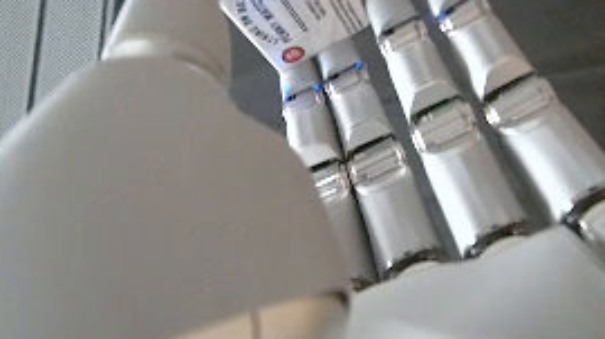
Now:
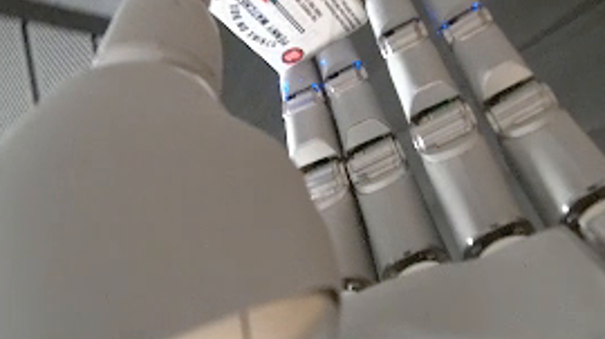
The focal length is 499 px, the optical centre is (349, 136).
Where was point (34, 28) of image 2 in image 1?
out of view
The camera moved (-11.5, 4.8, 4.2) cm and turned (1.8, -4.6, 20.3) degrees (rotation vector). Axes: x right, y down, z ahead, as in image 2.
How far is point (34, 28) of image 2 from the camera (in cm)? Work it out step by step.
Match in image 1: out of view, so can't triangulate
Estimated depth ≈ 126.4 cm
